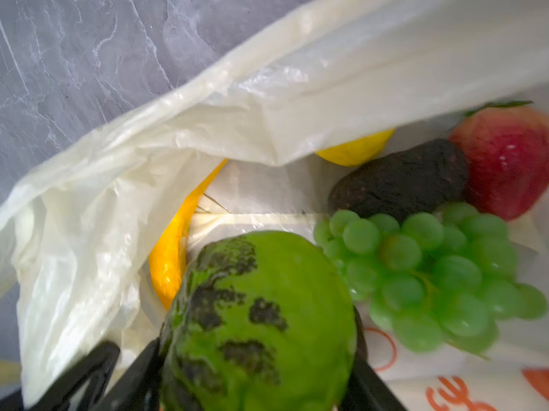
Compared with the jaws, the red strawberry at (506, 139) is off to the right.
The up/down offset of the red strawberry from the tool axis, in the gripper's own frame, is 6 cm up.
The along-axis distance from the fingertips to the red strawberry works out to 8 cm.
